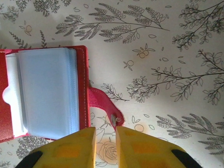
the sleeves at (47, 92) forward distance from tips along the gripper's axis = 6.5 cm
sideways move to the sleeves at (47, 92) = left 6.0 cm
